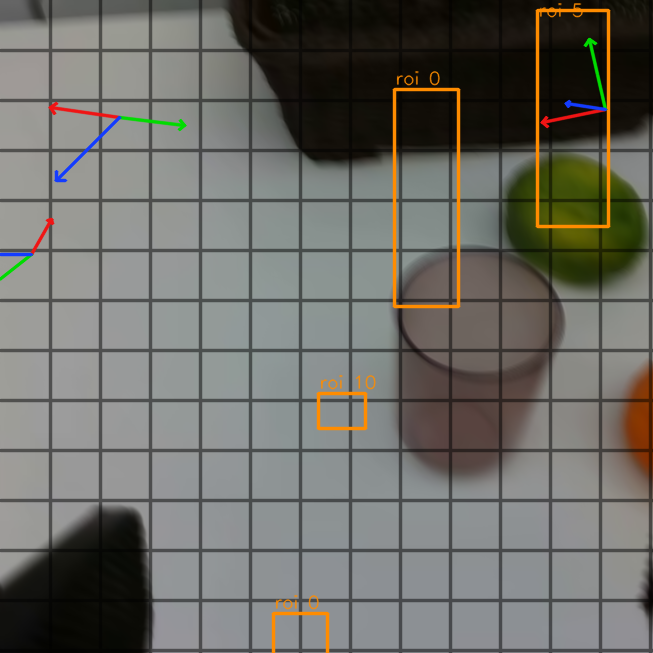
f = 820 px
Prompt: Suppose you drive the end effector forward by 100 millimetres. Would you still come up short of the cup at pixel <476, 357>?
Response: yes

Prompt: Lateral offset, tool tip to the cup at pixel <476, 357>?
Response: 43 millimetres to the right

